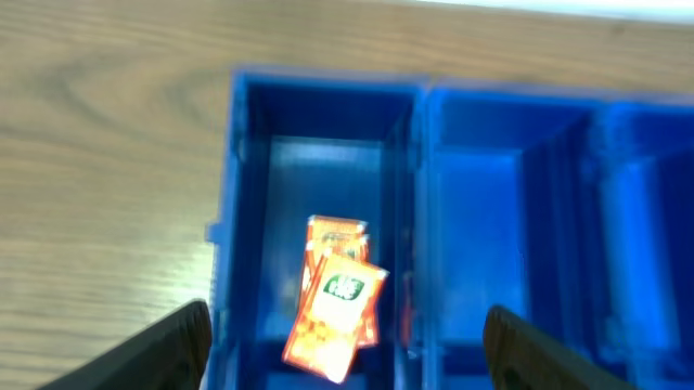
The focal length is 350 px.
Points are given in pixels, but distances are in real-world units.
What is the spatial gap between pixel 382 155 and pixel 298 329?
12.5 centimetres

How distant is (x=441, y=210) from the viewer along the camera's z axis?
0.245 metres

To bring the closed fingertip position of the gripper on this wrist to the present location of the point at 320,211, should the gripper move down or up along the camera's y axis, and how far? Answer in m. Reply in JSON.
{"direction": "up", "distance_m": 0.025}

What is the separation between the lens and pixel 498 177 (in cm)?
25.1

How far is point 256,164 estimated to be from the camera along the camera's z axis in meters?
0.198

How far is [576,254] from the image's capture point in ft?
0.643

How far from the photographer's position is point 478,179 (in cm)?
25.1

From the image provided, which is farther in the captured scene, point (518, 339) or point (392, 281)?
point (392, 281)

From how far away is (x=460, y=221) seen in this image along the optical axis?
244 mm

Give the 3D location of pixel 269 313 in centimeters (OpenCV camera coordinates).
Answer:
(-4.4, 7.5, 22.2)

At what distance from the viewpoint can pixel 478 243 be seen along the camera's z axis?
0.242 metres

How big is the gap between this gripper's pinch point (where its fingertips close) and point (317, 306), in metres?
0.089

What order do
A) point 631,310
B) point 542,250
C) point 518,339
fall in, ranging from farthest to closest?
point 542,250, point 631,310, point 518,339

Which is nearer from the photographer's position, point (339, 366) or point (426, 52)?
point (339, 366)

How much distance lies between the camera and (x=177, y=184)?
24.1 cm

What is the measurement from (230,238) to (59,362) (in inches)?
6.45

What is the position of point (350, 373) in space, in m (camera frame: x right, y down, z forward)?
(0.007, 0.102, 0.202)

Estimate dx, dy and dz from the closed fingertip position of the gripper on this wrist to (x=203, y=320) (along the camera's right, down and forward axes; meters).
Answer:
(-0.038, -0.001, 0.000)

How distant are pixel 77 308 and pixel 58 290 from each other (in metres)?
0.017

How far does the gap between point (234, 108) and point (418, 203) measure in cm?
9.7

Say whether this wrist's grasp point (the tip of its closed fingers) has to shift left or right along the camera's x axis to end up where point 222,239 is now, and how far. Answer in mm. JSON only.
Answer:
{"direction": "left", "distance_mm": 52}

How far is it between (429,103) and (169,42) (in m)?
0.204

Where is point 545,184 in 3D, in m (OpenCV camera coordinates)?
(0.132, -0.007, 0.223)

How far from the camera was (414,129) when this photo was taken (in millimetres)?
173

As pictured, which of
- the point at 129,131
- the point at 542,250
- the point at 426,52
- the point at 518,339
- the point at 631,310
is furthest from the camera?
the point at 426,52

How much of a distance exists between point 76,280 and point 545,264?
0.301m

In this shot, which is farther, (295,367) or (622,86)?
(622,86)
